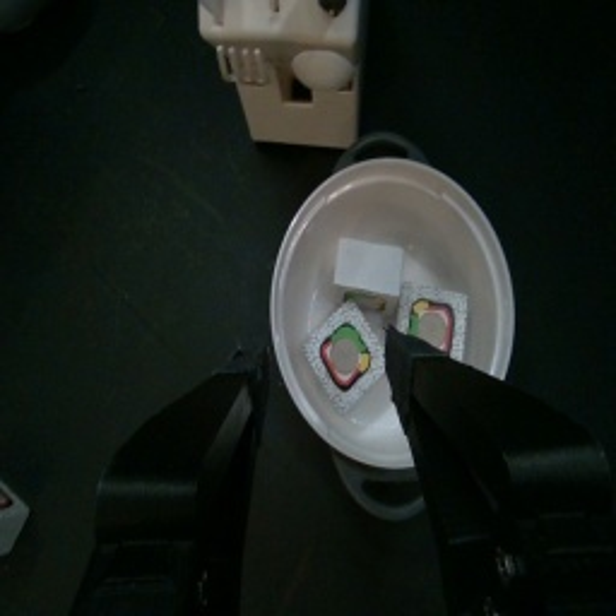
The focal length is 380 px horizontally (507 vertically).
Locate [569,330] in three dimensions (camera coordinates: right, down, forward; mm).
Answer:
(187, 13, 270)

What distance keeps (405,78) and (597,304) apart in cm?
19.8

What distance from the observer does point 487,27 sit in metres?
0.317

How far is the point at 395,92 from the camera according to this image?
1.037 ft

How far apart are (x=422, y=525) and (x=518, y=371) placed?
107 millimetres

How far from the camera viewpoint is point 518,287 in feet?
0.916

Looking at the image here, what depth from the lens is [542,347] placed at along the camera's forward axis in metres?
0.270

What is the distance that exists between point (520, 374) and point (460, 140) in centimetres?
14.4

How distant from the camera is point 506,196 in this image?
0.955 ft

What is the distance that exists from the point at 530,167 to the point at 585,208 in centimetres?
4.6

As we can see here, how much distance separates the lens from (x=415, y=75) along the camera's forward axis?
317 millimetres

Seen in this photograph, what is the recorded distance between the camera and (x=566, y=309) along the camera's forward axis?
273 millimetres

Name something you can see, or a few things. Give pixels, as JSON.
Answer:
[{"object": "white bowl", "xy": [470, 244]}, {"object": "white knife block", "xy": [294, 56]}, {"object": "black table", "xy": [121, 220]}, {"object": "plain white block", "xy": [369, 263]}]

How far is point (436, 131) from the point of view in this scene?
306 mm

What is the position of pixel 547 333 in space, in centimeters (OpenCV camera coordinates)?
(17.2, 1.5, 27.1)
